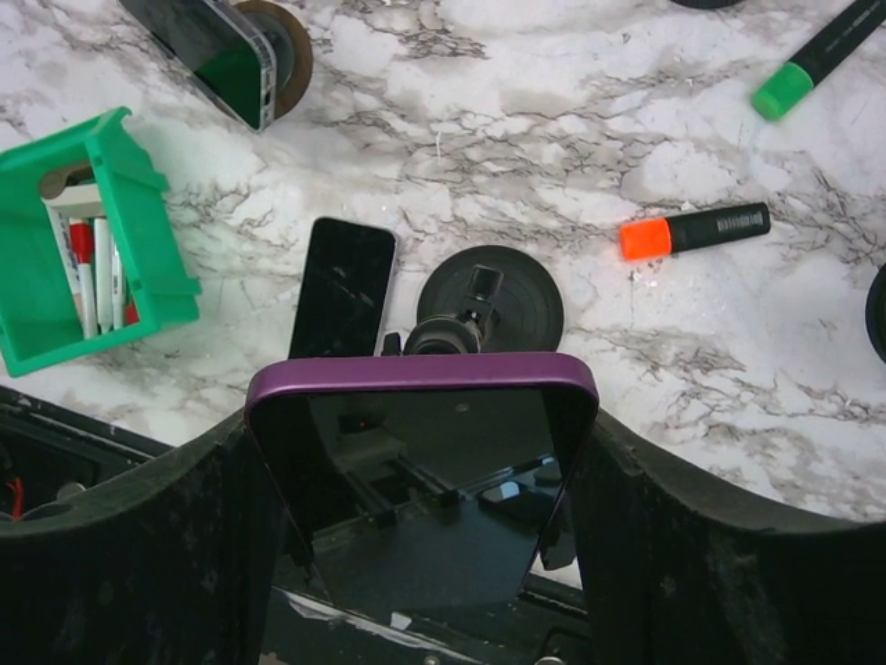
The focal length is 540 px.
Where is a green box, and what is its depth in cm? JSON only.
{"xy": [42, 333], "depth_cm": 41.2}
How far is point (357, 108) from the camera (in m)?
0.427
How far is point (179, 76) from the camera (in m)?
0.441
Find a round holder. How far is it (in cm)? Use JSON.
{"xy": [528, 304], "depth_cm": 40.7}
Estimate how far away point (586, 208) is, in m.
0.414
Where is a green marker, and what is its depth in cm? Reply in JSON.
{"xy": [792, 75], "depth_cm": 37.8}
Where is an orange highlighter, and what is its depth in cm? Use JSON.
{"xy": [662, 236], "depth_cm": 39.4}
